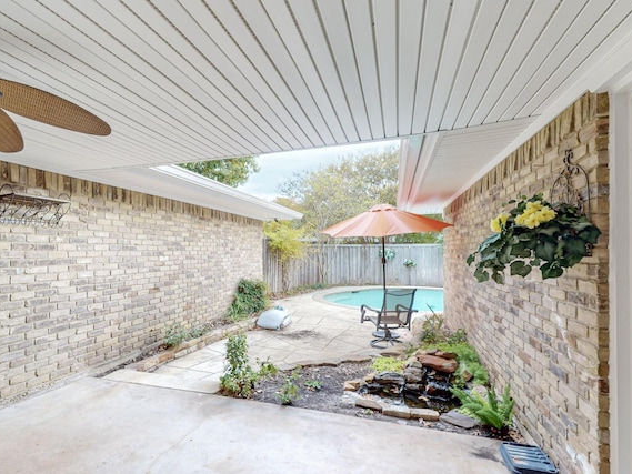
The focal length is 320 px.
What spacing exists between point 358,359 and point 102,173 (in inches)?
163

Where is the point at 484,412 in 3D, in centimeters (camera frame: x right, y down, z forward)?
(142, 148, 269)

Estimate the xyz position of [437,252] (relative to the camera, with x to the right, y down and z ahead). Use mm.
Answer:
(4935, 641, 13033)

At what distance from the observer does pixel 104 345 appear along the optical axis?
4.08 meters

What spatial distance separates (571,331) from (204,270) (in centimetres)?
577

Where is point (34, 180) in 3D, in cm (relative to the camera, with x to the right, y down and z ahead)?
(-300, -60, 331)

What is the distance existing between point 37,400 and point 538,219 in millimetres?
4611

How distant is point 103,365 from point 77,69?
3810mm

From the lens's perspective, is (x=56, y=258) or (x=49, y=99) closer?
(x=49, y=99)

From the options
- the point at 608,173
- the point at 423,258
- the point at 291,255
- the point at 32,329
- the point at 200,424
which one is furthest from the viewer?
the point at 423,258

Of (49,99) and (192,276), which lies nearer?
(49,99)

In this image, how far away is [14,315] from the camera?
310 cm

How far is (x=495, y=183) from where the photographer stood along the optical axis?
3.36 meters

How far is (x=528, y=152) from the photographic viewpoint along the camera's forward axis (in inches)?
101

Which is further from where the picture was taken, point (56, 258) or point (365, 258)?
point (365, 258)

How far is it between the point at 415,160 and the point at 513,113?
1366 mm

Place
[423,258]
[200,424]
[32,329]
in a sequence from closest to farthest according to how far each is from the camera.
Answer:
1. [200,424]
2. [32,329]
3. [423,258]

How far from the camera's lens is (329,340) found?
5700 mm

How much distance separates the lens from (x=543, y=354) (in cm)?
229

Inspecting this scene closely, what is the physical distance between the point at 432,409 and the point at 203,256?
479cm

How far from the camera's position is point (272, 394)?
3.34 m

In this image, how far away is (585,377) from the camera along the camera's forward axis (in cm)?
177

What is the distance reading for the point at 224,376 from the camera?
344cm
